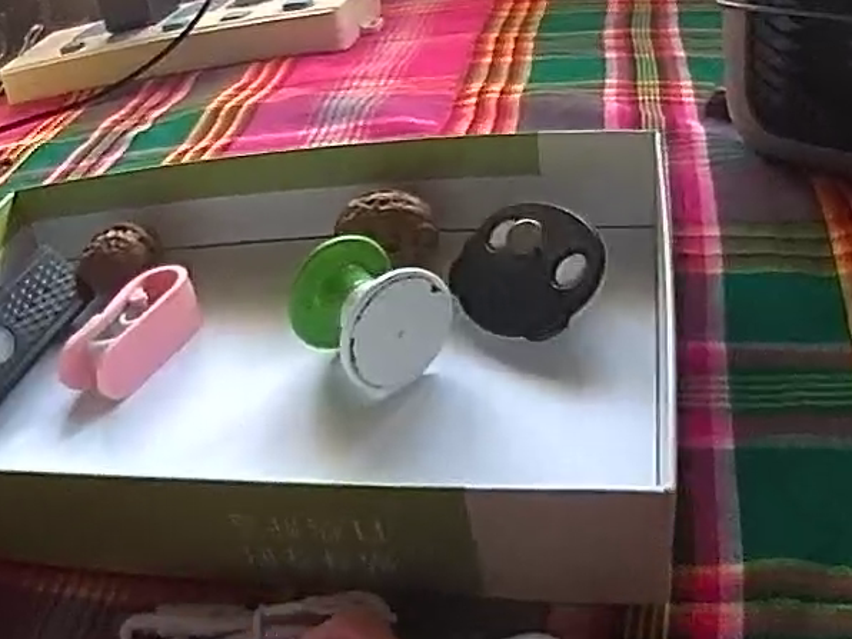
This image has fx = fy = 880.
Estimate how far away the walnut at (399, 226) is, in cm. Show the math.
Physical span ≈ 2.8 cm
Edge pixels: (351, 201), (436, 246)
Span in the image = √((436 - 351)² + (246 - 201)²) = 96 px
Distance = focal length × physical span / span in the image = 880 × 2.8 / 96 = 25.7 cm
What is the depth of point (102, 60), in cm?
46.2
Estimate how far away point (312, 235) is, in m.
0.29
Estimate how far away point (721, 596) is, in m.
0.18
